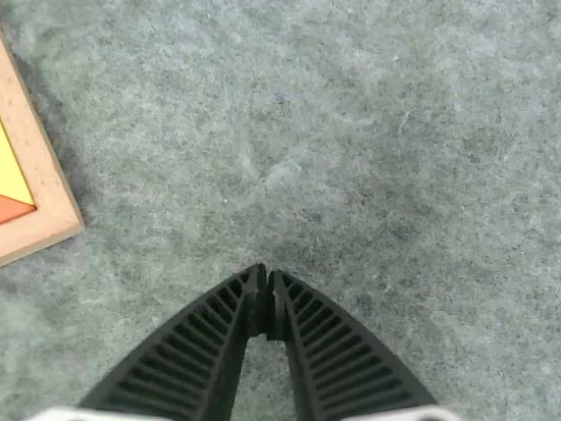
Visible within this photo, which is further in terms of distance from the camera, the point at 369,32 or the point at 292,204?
the point at 369,32

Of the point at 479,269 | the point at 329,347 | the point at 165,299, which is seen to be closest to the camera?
the point at 329,347

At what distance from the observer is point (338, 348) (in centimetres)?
9.7

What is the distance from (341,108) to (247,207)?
5.5cm

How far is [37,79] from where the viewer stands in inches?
6.18

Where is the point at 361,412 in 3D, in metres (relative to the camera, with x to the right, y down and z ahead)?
(0.014, 0.036, 0.080)

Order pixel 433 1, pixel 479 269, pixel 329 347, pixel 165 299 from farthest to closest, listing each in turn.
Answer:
1. pixel 433 1
2. pixel 479 269
3. pixel 165 299
4. pixel 329 347

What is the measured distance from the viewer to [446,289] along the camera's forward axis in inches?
6.37

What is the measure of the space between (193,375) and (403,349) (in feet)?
0.298

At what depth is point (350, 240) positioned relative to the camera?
0.515 feet

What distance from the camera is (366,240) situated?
158mm

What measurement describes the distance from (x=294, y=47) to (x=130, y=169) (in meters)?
0.076

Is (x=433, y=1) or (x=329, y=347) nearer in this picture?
(x=329, y=347)

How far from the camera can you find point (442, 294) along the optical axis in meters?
0.161

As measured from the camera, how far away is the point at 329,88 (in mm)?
168

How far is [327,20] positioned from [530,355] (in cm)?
14.9

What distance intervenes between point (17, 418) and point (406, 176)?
15.1 centimetres

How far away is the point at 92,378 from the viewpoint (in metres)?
0.138

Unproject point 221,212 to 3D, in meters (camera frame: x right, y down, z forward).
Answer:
(-0.020, 0.001, 0.152)

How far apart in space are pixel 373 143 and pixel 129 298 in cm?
10.3

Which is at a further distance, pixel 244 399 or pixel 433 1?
pixel 433 1

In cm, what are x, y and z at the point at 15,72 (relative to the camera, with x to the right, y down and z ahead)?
(-8.6, -4.5, 14.5)

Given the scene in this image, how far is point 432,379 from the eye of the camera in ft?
0.507
